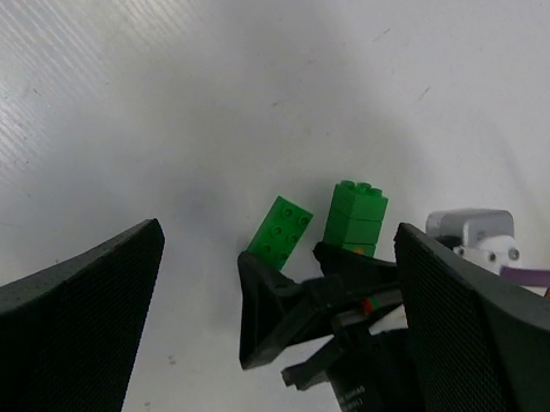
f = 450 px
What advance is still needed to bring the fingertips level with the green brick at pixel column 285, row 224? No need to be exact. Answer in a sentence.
To be level with the green brick at pixel column 285, row 224, the gripper must still advance 11 cm.
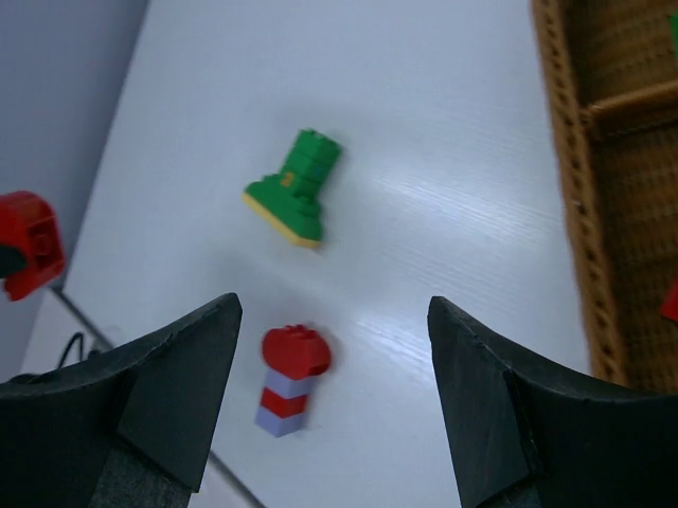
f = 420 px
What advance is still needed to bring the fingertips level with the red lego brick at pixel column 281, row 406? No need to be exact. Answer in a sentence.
To be level with the red lego brick at pixel column 281, row 406, the gripper must still advance 5 cm.
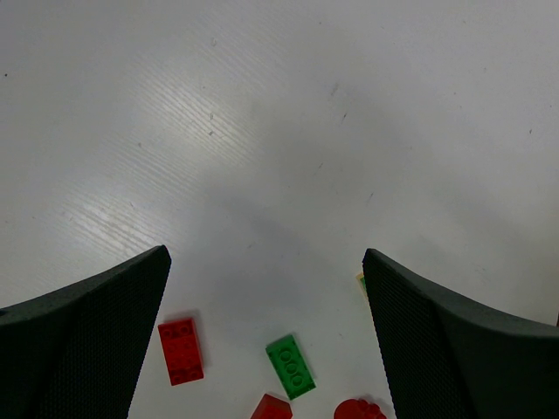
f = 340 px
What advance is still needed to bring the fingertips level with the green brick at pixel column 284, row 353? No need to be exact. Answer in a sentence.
To be level with the green brick at pixel column 284, row 353, the gripper must still advance 3 cm.
